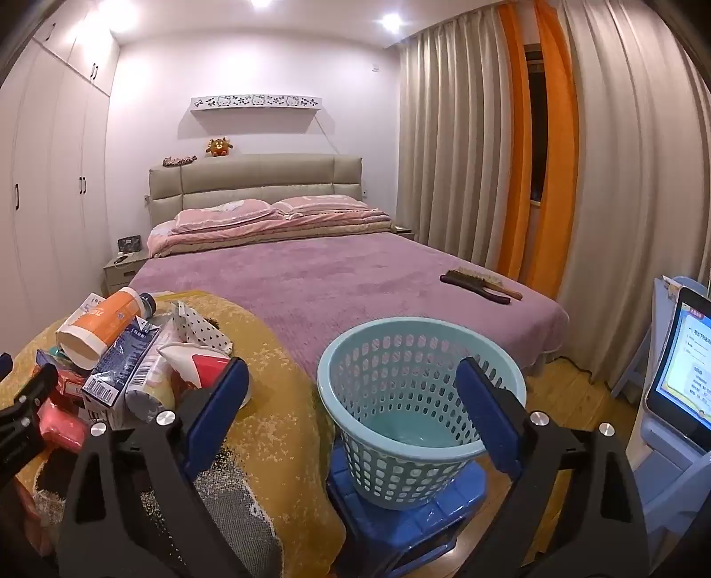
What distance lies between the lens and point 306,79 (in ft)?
6.408

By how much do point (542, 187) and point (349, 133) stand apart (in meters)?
1.823

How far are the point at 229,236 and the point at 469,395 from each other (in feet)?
5.426

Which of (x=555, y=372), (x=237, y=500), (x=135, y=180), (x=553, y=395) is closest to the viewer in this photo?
(x=237, y=500)

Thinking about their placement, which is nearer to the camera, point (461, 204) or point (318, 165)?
point (461, 204)

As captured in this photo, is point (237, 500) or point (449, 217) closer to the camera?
point (237, 500)

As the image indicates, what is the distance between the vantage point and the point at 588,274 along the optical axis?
1.141m

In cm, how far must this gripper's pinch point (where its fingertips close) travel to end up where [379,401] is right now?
38.3

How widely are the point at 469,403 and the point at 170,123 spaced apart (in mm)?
2621

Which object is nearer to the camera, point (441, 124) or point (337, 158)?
point (441, 124)

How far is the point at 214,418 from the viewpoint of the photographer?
78 mm

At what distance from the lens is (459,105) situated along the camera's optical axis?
5.504 ft

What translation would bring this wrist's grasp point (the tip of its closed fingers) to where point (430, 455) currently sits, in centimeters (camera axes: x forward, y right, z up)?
(7.7, 6.6, -11.2)

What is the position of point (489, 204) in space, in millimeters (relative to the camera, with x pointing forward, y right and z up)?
(1710, 950, 602)

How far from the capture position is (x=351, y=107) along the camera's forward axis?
7.414ft

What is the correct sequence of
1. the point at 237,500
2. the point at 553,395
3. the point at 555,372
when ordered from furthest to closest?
the point at 555,372 > the point at 553,395 > the point at 237,500

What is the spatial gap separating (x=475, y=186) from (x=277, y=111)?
1784 mm

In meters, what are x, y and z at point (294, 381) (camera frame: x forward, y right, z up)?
(0.273, -0.064, -0.097)

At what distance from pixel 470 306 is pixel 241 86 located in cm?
242.0

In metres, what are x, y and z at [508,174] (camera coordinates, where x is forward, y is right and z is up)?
(1.522, 1.033, 0.771)

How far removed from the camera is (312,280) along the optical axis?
104.6cm

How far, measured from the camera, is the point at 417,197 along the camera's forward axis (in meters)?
2.427

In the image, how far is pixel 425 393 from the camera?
1.522 ft

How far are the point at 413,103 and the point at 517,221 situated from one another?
5.160ft

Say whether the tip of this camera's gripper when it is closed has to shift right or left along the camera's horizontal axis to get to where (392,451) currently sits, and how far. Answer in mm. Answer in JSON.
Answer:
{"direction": "right", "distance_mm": 32}

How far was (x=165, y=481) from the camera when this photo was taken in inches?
1.71

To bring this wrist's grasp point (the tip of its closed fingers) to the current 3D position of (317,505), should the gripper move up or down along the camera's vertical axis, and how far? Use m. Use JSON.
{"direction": "down", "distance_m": 0.145}
